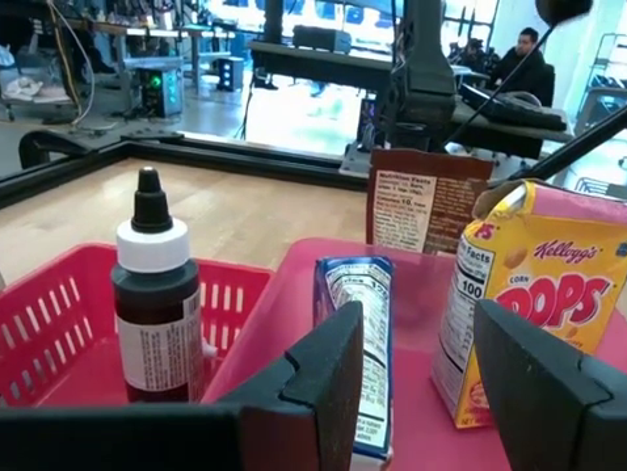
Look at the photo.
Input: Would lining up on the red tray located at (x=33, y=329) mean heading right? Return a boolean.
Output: False
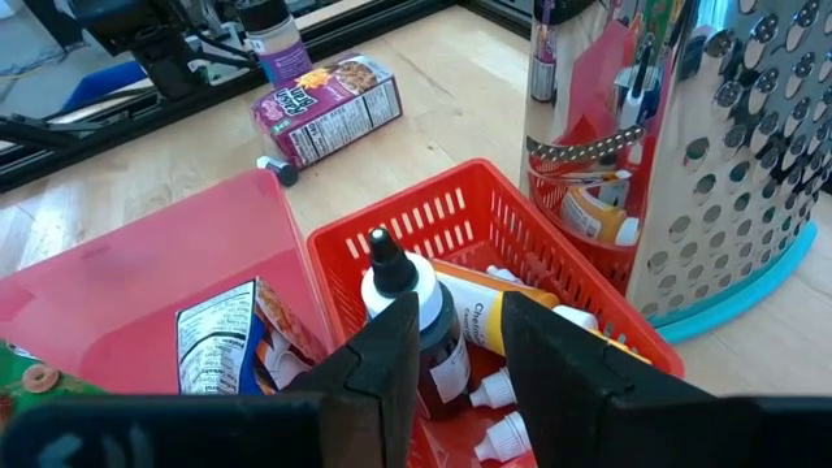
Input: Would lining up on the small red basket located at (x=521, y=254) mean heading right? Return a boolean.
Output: True
